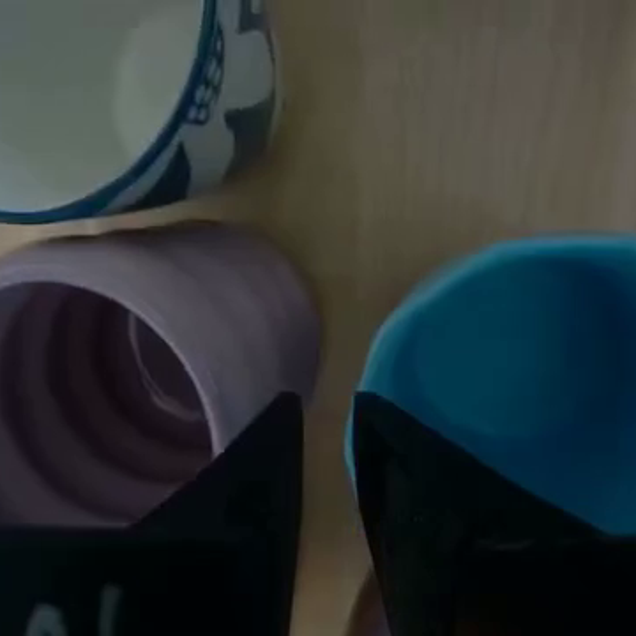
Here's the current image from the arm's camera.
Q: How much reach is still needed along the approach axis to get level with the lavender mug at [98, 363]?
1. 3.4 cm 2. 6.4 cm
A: 2
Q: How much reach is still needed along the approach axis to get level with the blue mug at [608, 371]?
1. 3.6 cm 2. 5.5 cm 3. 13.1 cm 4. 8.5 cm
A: 1
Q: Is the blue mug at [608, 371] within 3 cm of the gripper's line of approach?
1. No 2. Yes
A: 1
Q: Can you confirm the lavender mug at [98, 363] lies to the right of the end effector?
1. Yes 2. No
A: 2
